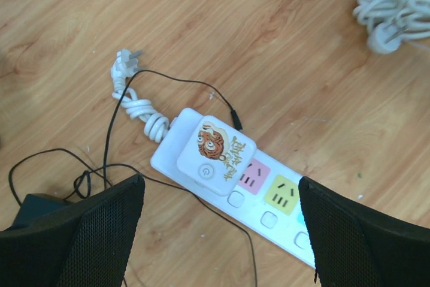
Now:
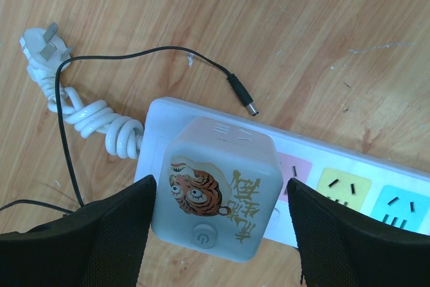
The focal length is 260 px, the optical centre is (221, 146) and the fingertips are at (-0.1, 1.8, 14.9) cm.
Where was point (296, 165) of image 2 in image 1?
[261, 168]
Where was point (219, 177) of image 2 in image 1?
[225, 138]
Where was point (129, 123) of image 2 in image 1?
[163, 118]
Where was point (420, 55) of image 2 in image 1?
[340, 130]
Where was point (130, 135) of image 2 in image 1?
[161, 125]
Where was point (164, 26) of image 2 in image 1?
[202, 73]
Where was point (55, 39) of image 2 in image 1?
[136, 59]
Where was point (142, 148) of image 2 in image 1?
[165, 137]
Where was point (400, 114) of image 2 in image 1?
[326, 161]
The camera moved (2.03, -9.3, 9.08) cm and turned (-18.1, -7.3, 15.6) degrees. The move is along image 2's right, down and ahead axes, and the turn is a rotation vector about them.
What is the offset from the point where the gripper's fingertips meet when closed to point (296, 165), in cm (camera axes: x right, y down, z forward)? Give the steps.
Same point in image 1: (261, 168)
Lens distortion: small
Without the rotation = (261, 168) rotated by (18.1, 7.3, -15.6) degrees = (291, 68)
Disparity in y = 68 − 165 = -97 px
Pixels from centre = 68 − 146 = -78 px
Depth = (focal length × move down − pixels from centre × move ahead) / disparity = (260 × (-9.3) − (-78) × 9.08) / (-97) = (-2418 − (-708.24)) / (-97) = -1709.76 / (-97) = 17.6 cm
Right of the camera = (x − centre x) × depth / focal length = (296 − 221) × 17.6 / 260 = 5.1 cm
Down from the camera = (y − centre y) × depth / focal length = (165 − 146) × 17.6 / 260 = 1.3 cm
Offset = (right, down, depth) − fingertips = (5.1, 1.3, 17.6) − (-0.1, 1.8, 14.9) = (5.2, -0.5, 2.7) cm
Between the fingers? no
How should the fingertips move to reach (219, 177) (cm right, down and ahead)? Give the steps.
Same point in image 1: (225, 138)
Lens distortion: small
Without the rotation = (225, 138) rotated by (18.1, 7.3, -15.6) degrees = (245, 47)
Disparity in y = 47 − 177 = -130 px
Pixels from centre = 47 − 146 = -99 px
Depth = (focal length × move down − pixels from centre × move ahead) / disparity = (260 × (-9.3) − (-99) × 9.08) / (-130) = (-2418 − (-898.92)) / (-130) = -1519.08 / (-130) = 11.7 cm
Right of the camera = (x − centre x) × depth / focal length = (219 − 221) × 11.7 / 260 = -0.1 cm
Down from the camera = (y − centre y) × depth / focal length = (177 − 146) × 11.7 / 260 = 1.4 cm
Offset = (right, down, depth) − fingertips = (-0.1, 1.4, 11.7) − (-0.1, 1.8, 14.9) = (0.0, -0.4, -3.2) cm
Between the fingers? no
